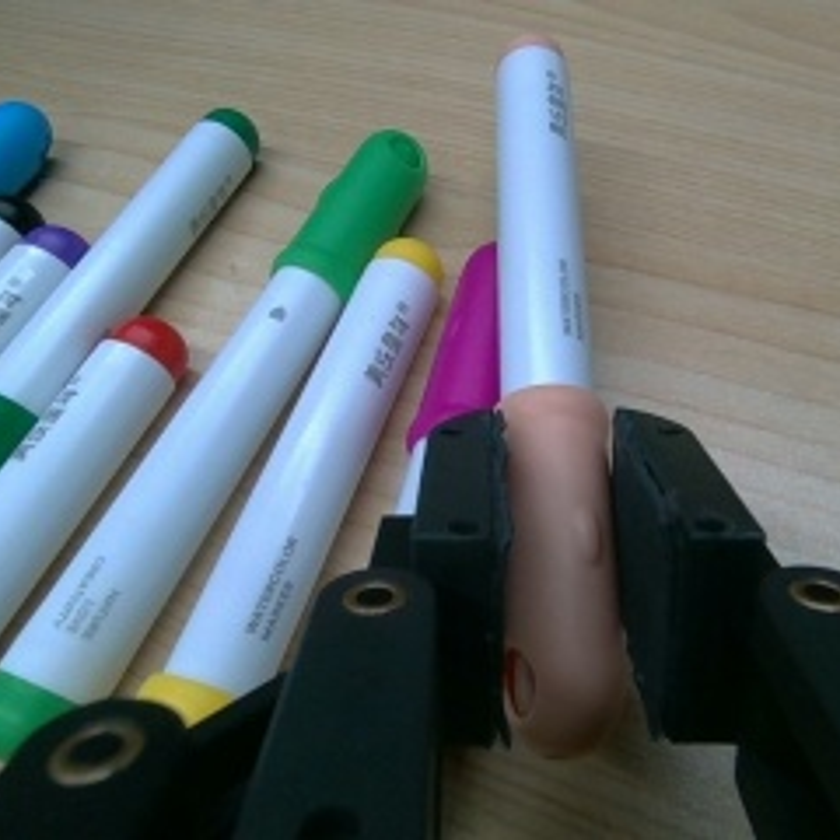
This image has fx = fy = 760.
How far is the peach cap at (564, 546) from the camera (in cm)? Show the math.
Physical size ≈ 4.2 cm
Endpoints: (563, 389), (567, 753)
Size in pixels = √((567 − 563)² + (753 − 389)²) = 364 px
Distance from the camera = focal length × physical size / size in pixels = 760 × 4.2 / 364 = 8.8 cm
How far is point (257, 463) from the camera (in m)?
0.140
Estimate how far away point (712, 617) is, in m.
0.069
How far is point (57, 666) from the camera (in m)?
0.109
